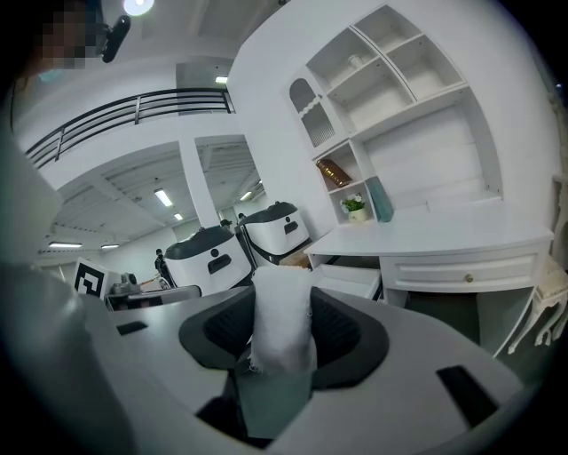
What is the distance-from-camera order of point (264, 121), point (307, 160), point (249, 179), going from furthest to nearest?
point (249, 179) > point (264, 121) > point (307, 160)

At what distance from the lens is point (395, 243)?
15.98 inches

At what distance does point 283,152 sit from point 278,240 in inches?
37.95

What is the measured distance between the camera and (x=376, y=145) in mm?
702

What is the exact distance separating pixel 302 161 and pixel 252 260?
3.519 ft

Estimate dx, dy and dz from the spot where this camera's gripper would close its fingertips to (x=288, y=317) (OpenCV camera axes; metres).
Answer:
(0.009, 0.011, -0.024)

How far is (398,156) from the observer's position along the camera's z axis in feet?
2.06

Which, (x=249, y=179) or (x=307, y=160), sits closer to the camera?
(x=307, y=160)

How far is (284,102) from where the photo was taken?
108.0 cm

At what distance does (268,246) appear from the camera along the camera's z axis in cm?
109.0

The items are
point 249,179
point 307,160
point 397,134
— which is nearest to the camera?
point 397,134

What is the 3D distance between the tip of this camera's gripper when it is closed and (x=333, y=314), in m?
0.05

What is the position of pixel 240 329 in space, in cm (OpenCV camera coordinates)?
(-2.9, 6.7, 7.2)

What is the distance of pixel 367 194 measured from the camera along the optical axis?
71.1cm

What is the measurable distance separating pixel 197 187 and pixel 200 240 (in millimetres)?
1042

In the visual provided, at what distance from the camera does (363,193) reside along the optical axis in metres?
0.74

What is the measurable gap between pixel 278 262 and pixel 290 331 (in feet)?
3.34

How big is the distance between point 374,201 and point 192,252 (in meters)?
1.08

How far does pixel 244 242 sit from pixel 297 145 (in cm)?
107.2

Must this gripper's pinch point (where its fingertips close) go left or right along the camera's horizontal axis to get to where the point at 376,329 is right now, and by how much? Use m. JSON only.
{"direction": "right", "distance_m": 0.047}

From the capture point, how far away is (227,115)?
68.21 inches

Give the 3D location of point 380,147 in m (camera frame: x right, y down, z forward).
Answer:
(0.612, -0.505, 0.690)

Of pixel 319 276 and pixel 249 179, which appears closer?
pixel 319 276

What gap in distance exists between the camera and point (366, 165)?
70.3 centimetres

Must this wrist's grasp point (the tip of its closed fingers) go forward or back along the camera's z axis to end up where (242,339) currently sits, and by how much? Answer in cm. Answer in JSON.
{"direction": "back", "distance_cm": 3.8}

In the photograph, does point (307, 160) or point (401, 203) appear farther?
point (307, 160)

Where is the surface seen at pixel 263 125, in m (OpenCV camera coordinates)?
(-0.280, -1.246, 1.447)
